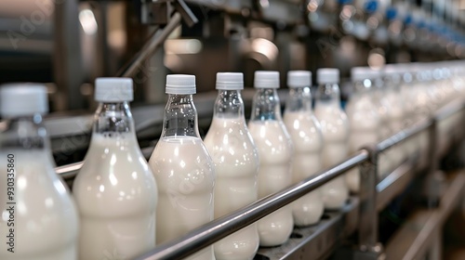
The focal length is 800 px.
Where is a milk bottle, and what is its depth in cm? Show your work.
Pixel: (271, 155)
Edge pixels: (265, 71), (278, 244)
Apparent size = sqrt((278 - 265)^2 + (244 - 71)^2) = 173 px
True size: about 23.1 cm
Distance from the camera = focal length * true size / apparent size = 800 * 23.1 / 173 = 106.8 cm
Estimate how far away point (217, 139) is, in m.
0.967
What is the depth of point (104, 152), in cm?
78.9
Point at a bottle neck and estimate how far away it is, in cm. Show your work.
Pixel: (180, 117)
Edge pixels: (179, 136), (180, 95)
Apparent size = sqrt((180 - 179)^2 + (136 - 95)^2) = 41 px
True size: about 4.6 cm
Distance from the camera = focal length * true size / apparent size = 800 * 4.6 / 41 = 89.8 cm
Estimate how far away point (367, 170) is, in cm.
130.0
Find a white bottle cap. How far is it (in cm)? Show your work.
Pixel: (113, 89)
Edge pixels: (95, 89), (132, 91)
Apparent size = sqrt((132 - 95)^2 + (91 - 89)^2) = 37 px
True size: about 3.6 cm
Distance from the camera = focal length * true size / apparent size = 800 * 3.6 / 37 = 77.8 cm
